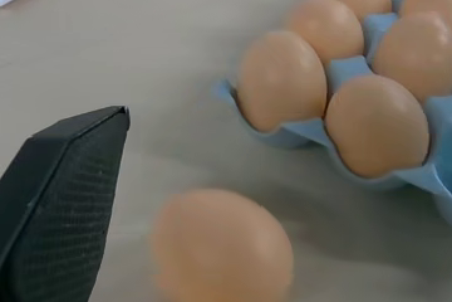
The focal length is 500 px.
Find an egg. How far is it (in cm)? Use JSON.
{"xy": [224, 257], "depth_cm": 14.3}
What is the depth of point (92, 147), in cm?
8.3
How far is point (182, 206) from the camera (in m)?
0.15
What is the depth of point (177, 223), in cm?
14.8
